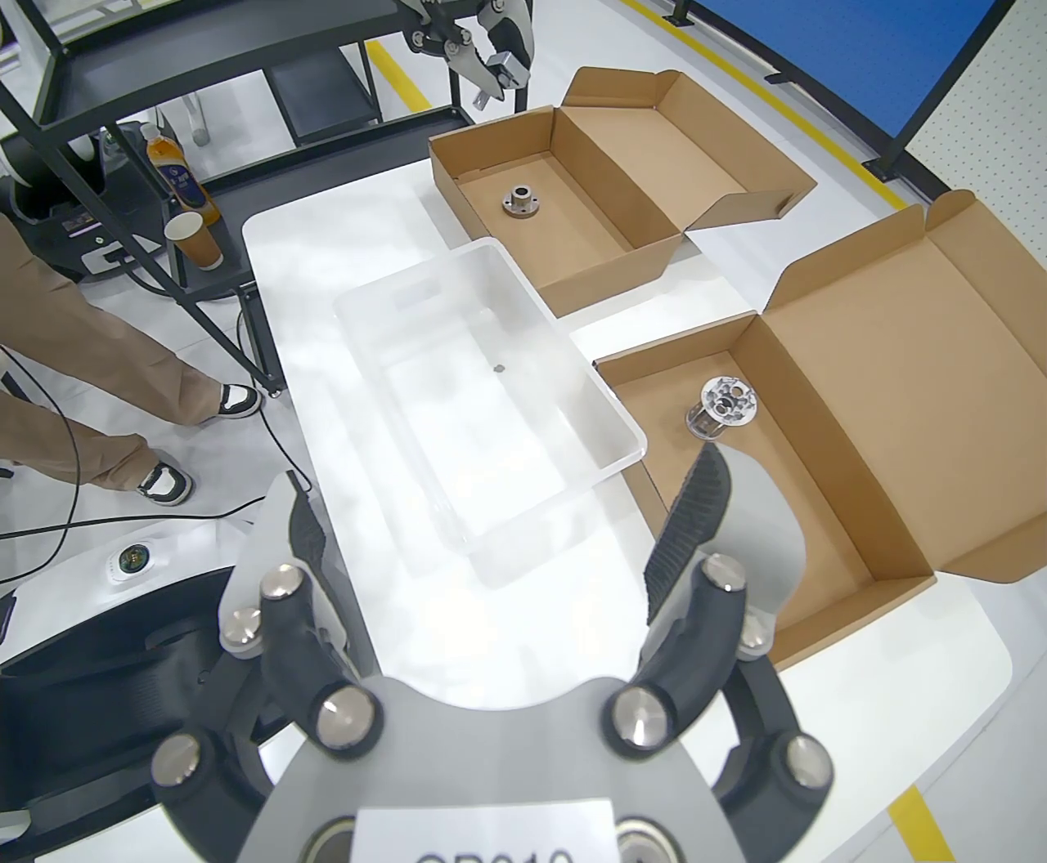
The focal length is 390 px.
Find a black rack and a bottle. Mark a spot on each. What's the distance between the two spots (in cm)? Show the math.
Black rack: at (158, 55), depth: about 51.1 cm
Bottle: at (165, 154), depth: about 72.0 cm
Offset across the image: about 16.0 cm
Depth offset = 72.0 - 51.1 = 20.9 cm
Distance = sqrt(offset across the image^2 + depth offset^2) = sqrt(16.0^2 + 20.9^2) = 26.3 cm
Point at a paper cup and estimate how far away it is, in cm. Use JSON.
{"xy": [186, 232], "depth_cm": 73.6}
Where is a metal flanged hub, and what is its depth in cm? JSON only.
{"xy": [521, 202], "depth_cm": 56.8}
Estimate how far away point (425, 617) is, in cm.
37.4
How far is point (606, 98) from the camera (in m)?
0.610
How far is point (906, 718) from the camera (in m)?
0.341
